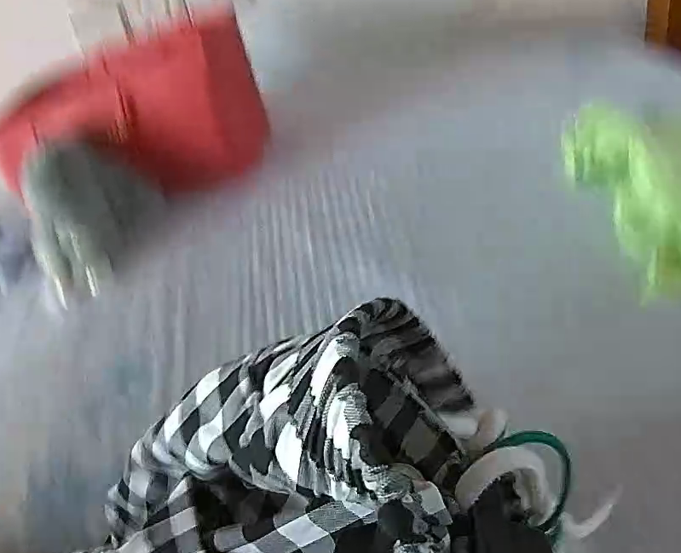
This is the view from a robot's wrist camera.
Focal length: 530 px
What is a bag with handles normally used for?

Carrying things

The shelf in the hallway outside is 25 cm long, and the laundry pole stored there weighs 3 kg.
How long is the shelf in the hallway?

The hallway shelf is 25 cm long.

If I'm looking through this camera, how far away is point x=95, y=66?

Roughly 47.6cm from the viewpoint.

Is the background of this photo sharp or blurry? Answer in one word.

Blurry

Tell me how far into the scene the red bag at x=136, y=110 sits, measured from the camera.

Somewhere near 41.8cm.

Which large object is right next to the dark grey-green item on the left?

The red bag

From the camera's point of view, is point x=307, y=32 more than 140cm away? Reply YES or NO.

NO.

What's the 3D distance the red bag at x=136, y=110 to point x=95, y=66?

Close to 12.6cm.

